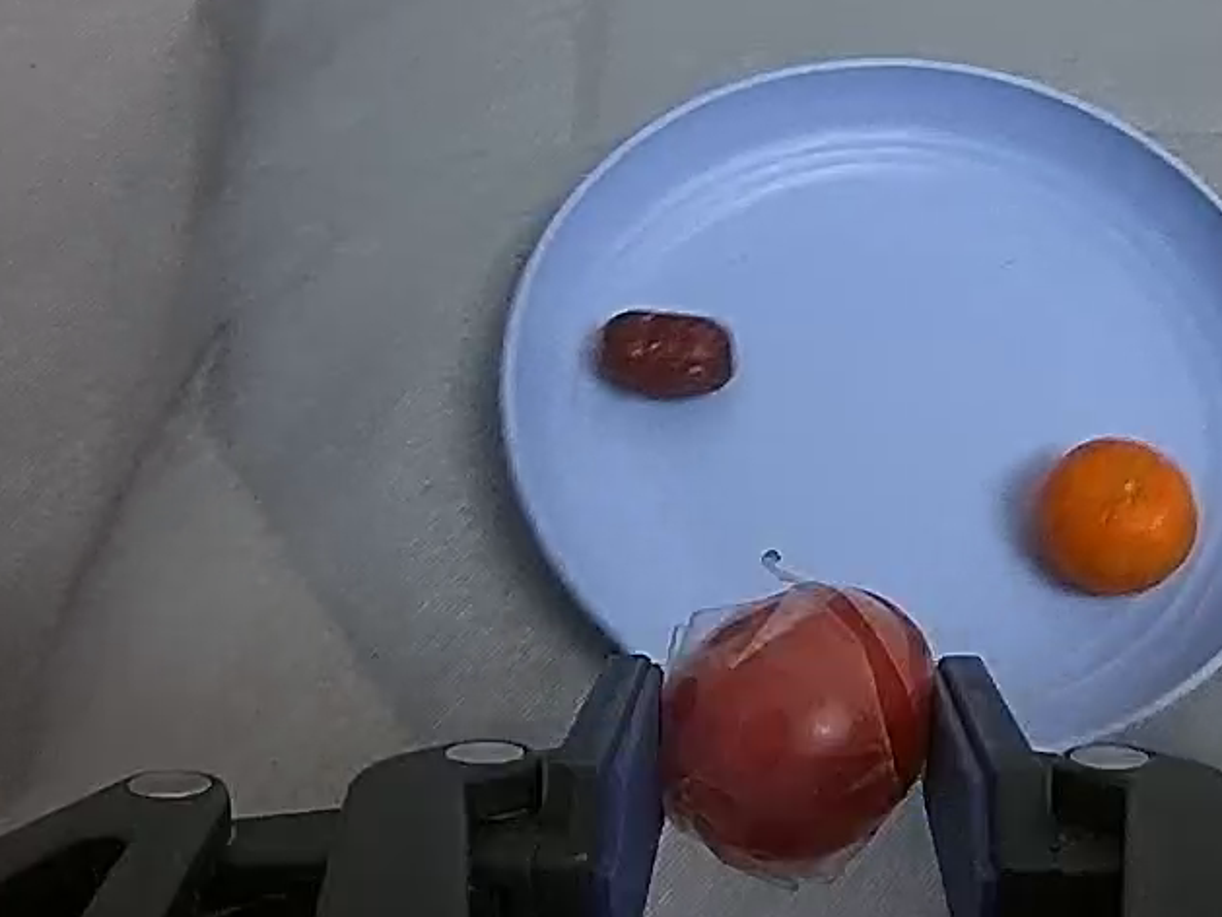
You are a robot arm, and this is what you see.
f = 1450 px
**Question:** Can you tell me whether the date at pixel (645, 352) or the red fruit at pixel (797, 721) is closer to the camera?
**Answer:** The red fruit, by the look of it.

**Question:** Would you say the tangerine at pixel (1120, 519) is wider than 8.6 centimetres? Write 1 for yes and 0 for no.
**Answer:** 0

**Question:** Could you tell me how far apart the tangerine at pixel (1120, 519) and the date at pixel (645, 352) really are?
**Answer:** Estimated: 11.7 centimetres.

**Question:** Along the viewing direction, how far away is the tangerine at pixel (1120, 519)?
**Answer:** Its depth is about 31.6 centimetres.

